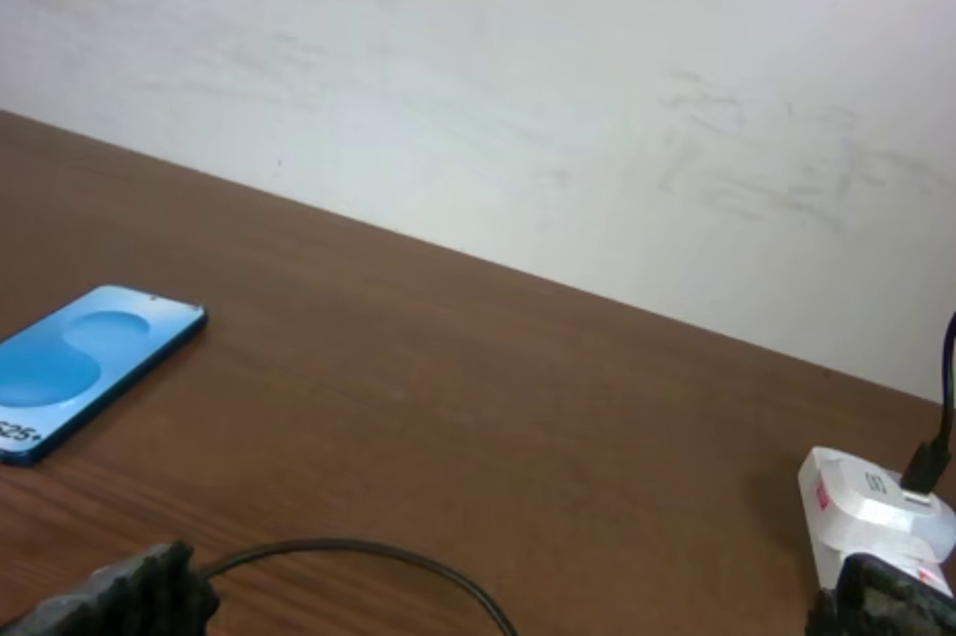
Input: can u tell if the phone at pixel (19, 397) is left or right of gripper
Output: Left, no doubt.
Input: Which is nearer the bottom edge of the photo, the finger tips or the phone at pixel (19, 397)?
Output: The finger tips are closer to the bottom edge than the phone at pixel (19, 397).
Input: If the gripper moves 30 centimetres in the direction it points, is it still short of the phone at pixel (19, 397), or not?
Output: nope
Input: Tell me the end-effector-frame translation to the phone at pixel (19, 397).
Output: Go 25.1 centimetres to the left, 9.2 centimetres down and 21.2 centimetres forward.
